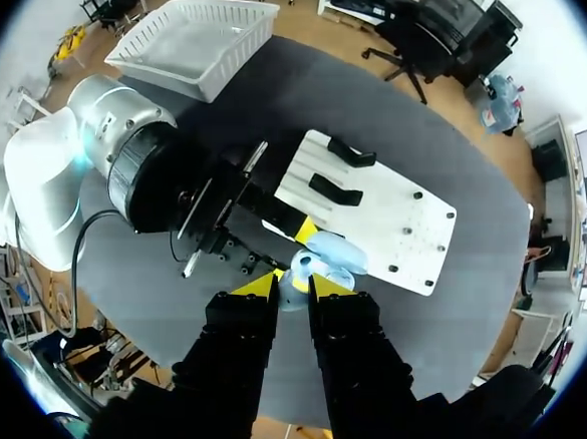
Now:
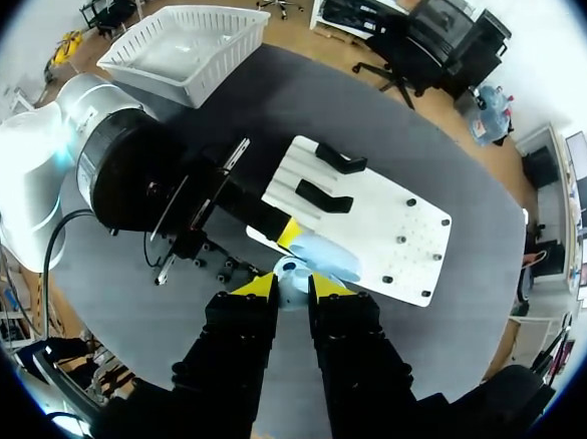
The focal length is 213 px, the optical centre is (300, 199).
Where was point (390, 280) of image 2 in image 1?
[396, 269]
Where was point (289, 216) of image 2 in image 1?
[305, 216]
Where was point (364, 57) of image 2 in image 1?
[374, 43]
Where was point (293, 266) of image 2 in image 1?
[309, 259]
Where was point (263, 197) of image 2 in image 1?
[278, 191]
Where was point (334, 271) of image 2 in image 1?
[345, 264]
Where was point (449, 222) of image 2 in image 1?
[453, 214]
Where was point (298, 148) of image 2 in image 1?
[311, 142]
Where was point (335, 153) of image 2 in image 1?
[346, 148]
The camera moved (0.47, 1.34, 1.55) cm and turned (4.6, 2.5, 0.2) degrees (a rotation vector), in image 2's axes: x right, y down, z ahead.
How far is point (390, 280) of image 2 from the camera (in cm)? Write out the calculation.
Match in image 1: (396, 269)
Lens distortion: too large to triangulate
Depth by eye ≈ 25.6 cm
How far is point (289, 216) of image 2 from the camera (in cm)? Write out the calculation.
Match in image 1: (305, 216)
Lens distortion: small
Corrected for the turn = (305, 216) rotated by (-4.6, -2.5, -0.2) degrees = (296, 233)
Parallax in y = 233 - 216 = 17 px
Pixels from centre = 233 - 199 = 34 px
Depth = (focal length × move down - pixels from centre × move ahead) / parallax = (213 × 1.34 - 34 × 1.55) / 17 = (285.42 - 52.7) / 17 = 232.72 / 17 = 13.7 cm
